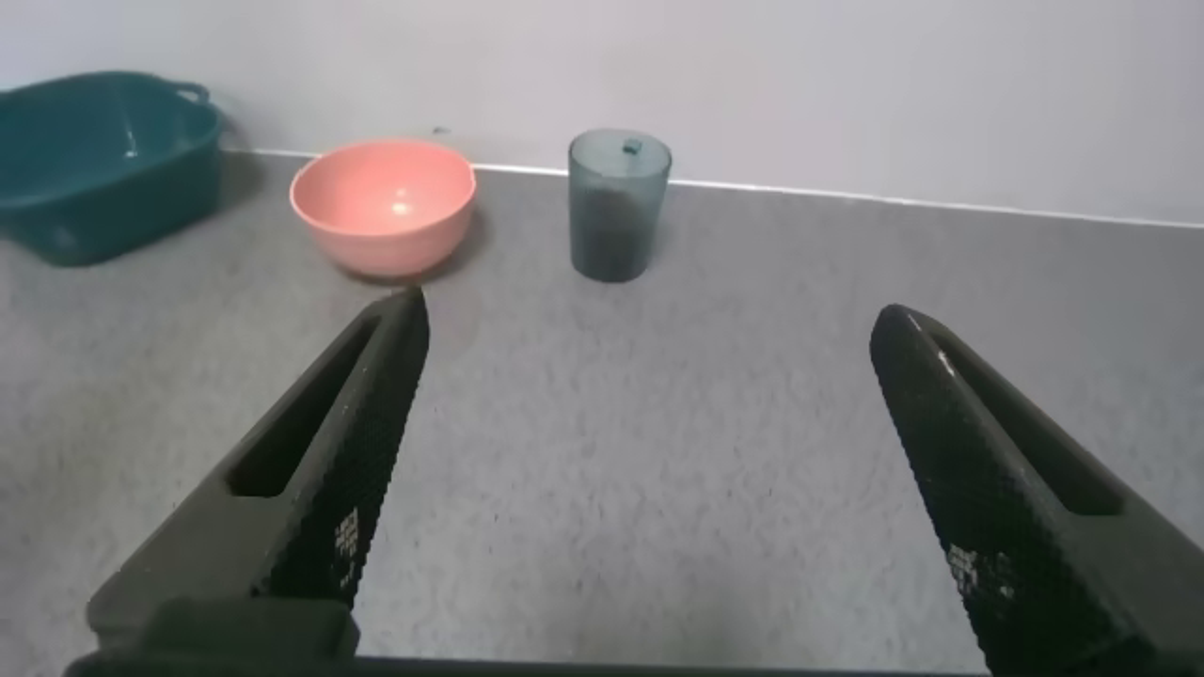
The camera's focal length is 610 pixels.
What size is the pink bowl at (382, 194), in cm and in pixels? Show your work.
Real span ~ 14.2 cm
Edges: (294, 207), (471, 207)
Span in pixels = 471 - 294 = 177 px
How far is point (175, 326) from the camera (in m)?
0.473
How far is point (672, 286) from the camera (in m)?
0.552
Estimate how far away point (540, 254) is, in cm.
57.3
